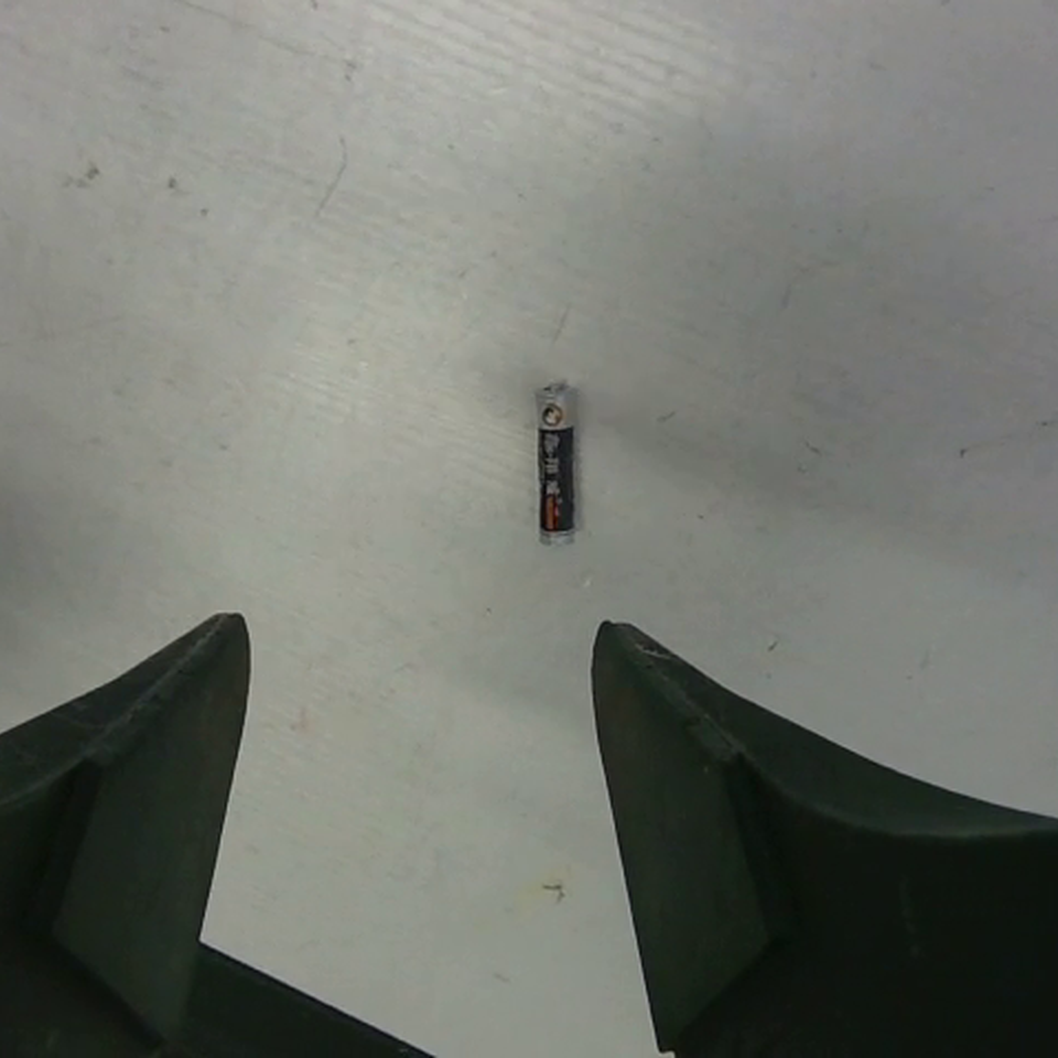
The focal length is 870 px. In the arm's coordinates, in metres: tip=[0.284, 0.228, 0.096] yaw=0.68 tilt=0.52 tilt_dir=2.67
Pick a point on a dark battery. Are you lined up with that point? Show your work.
Dark battery: at (554, 397)
Spot straight below the gripper: (503, 460)
Offset right in the picture ≈ 0.013 m
Offset up in the picture ≈ 0.019 m
Picture right, in the arm's axes = (cos(yaw), sin(yaw)) = (cos(0.68), sin(0.68)) = (0.778, 0.629)
Picture up, in the arm's axes = (-sin(yaw), cos(yaw)) = (-0.629, 0.778)
Move = offset right * picture right + offset up * picture up = 0.013 * (0.778, 0.629) + 0.019 * (-0.629, 0.778) = (-0.002, 0.023) m
Goal = tip + move = (0.284, 0.228) + (-0.002, 0.023) = (0.282, 0.251) m
Distance to move = sqrt((-0.002)^2 + 0.023^2) = 0.023 m
Lined up (within 0.02 m)? 0.023 >= 0.02, so no
